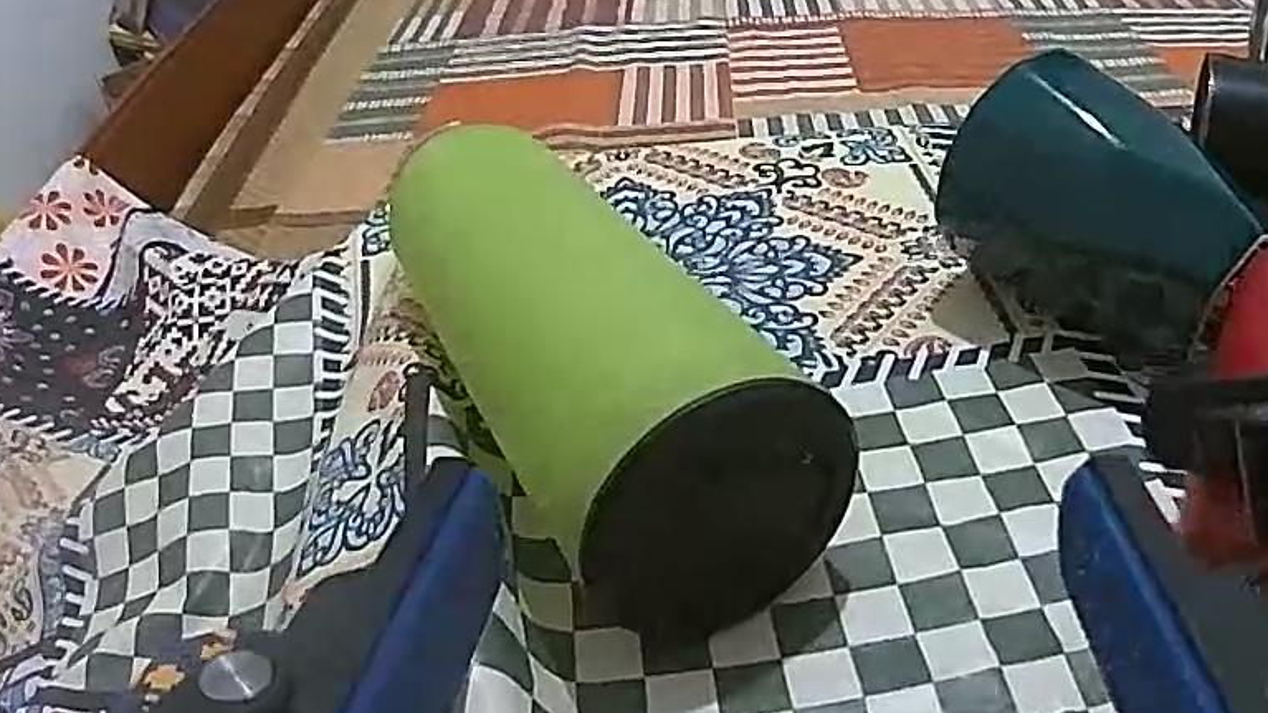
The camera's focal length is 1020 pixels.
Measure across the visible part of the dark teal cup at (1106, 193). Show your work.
True size ≈ 7.1 cm
Edges: (1028, 311), (1160, 113)
Apparent size = √((1160 - 1028)² + (311 - 113)²) = 238 px
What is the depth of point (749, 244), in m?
0.356
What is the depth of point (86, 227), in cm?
55.6
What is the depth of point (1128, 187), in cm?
26.6
